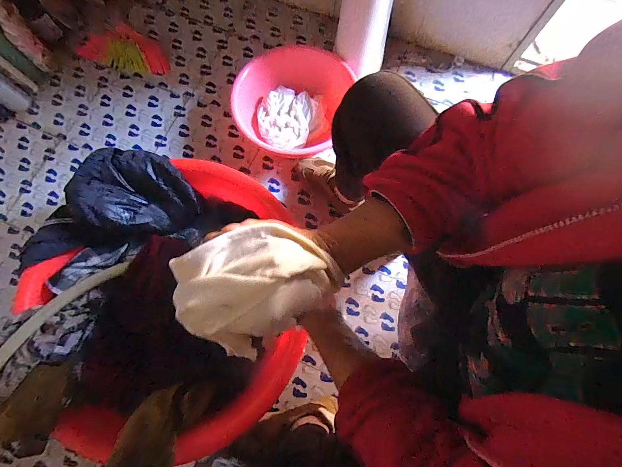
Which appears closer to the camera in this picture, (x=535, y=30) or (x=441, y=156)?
(x=441, y=156)

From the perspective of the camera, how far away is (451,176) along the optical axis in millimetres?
312

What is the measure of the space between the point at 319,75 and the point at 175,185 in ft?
1.826

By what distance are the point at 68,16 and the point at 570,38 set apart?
1.951 m

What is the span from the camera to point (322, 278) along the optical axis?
0.298 m

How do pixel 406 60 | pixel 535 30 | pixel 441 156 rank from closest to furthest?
pixel 441 156
pixel 535 30
pixel 406 60

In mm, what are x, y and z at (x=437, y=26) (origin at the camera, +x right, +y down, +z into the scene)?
(414, -677, 959)

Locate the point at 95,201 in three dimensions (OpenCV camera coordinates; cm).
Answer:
(-48.6, -7.1, 65.9)

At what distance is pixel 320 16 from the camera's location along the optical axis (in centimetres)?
113.8

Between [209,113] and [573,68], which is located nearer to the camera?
[573,68]

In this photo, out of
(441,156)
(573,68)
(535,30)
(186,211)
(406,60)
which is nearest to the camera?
(573,68)

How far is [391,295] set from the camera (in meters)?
0.820

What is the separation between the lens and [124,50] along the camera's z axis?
1.091m

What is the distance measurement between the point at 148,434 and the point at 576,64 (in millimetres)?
768

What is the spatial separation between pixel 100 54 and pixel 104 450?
127.4 centimetres

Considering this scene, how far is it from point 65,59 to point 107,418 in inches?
48.58

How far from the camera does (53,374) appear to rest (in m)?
0.604

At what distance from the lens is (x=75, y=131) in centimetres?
101.9

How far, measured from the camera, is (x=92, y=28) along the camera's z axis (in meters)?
1.143

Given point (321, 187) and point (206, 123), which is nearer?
point (321, 187)

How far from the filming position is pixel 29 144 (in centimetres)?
100.2

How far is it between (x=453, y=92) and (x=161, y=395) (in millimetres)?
1205

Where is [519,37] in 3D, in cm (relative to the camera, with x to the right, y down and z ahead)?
(64.5, -60.5, 90.4)
